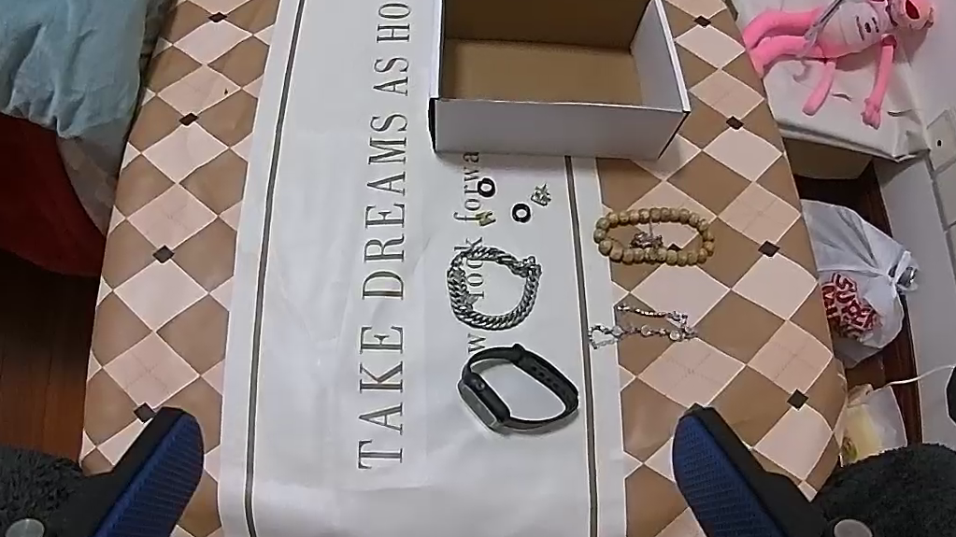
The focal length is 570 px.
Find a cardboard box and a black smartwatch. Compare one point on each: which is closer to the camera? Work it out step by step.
Cardboard box: pixel (562, 71), depth ≈ 45.6 cm
Black smartwatch: pixel (489, 408), depth ≈ 33.3 cm
Comparison: 33.3 < 45.6
Closer to the camera: black smartwatch
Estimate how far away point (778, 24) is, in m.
0.779
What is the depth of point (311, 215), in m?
0.411
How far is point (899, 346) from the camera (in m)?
0.742
